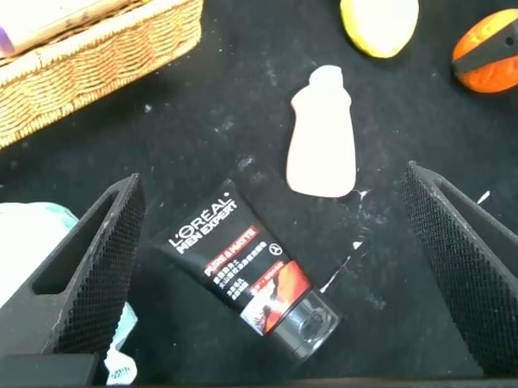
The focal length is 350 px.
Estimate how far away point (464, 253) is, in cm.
8.7
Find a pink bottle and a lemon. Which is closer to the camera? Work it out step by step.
Pink bottle: pixel (324, 151), depth ≈ 27.0 cm
Lemon: pixel (379, 22), depth ≈ 31.1 cm
Compare the depths: 27.0 < 31.1
Closer to the camera: pink bottle
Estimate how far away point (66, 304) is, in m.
0.071
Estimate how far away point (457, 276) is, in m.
0.091
